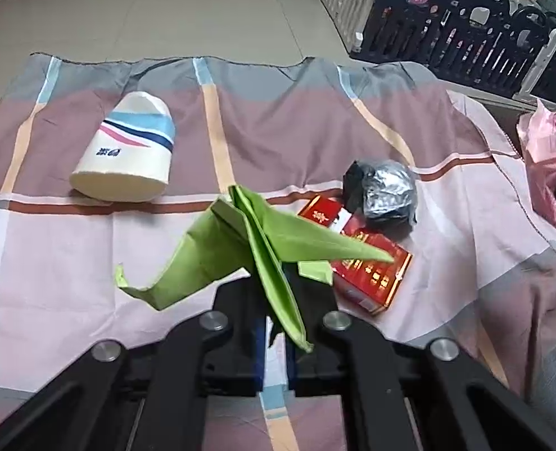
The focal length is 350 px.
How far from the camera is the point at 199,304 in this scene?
0.232 m

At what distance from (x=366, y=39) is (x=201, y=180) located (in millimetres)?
1393

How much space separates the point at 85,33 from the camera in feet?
3.844

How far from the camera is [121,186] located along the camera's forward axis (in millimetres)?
241

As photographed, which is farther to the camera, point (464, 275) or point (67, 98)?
point (67, 98)

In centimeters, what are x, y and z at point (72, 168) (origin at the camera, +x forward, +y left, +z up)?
(26.7, 18.3, 4.5)

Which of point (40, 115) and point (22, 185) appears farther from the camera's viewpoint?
point (40, 115)

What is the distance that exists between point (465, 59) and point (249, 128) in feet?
5.474

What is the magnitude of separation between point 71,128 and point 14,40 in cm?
146.1

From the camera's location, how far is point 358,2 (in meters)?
1.311

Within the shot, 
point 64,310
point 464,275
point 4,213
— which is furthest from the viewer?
point 464,275

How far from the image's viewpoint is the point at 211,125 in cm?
32.3

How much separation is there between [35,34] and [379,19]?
158.7cm

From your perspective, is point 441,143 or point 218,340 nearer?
point 218,340

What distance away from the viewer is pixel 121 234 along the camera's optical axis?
0.811ft

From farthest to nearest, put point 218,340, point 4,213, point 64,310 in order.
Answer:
1. point 4,213
2. point 64,310
3. point 218,340

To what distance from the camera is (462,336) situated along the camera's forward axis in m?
0.239

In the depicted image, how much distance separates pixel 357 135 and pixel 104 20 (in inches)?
59.58

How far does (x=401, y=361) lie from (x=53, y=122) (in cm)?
35.6

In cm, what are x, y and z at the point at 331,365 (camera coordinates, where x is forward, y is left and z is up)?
(7.2, -1.2, -3.1)

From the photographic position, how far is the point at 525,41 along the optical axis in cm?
132.4

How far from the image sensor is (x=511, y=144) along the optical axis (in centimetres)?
44.1

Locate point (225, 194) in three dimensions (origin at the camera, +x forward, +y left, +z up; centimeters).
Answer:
(29.1, 4.5, 2.6)
